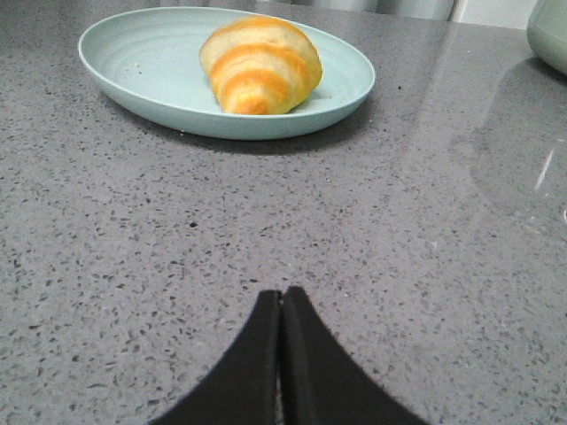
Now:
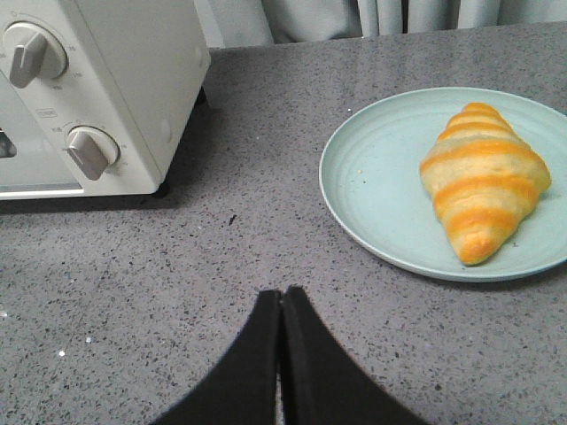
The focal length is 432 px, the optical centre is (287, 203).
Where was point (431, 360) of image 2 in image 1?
[189, 204]
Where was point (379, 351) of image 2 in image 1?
[126, 198]
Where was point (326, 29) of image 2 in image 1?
out of view
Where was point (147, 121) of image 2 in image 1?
out of view
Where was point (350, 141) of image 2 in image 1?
[128, 37]
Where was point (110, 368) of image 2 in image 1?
out of view
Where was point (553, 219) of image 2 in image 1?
[323, 107]
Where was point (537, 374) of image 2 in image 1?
[301, 211]
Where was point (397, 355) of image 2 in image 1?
[148, 201]
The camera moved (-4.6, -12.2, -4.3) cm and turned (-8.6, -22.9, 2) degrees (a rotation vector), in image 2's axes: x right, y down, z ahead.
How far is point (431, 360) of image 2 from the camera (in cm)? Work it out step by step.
Same point in image 1: (189, 204)
Lens distortion: small
With the camera's turn undone = (189, 204) rotated by (8.6, 22.9, -2) degrees = (363, 139)
Parallax in y = 139 - 360 = -221 px
Pixels from centre = 139 - 203 = -64 px
Depth = (focal length * move down - pixels from centre * move ahead) / parallax = (432 * (-12.2) - (-64) * (-4.3)) / (-221) = (-5270.4 - 275.2) / (-221) = -5545.6 / (-221) = 25.1 cm
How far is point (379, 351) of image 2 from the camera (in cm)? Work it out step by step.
Same point in image 1: (126, 198)
Lens distortion: small
With the camera's turn undone = (126, 198) rotated by (8.6, 22.9, -2) degrees = (304, 137)
Parallax in y = 137 - 351 = -214 px
Pixels from centre = 137 - 203 = -66 px
Depth = (focal length * move down - pixels from centre * move ahead) / parallax = (432 * (-12.2) - (-66) * (-4.3)) / (-214) = (-5270.4 - 283.8) / (-214) = -5554.2 / (-214) = 26.0 cm
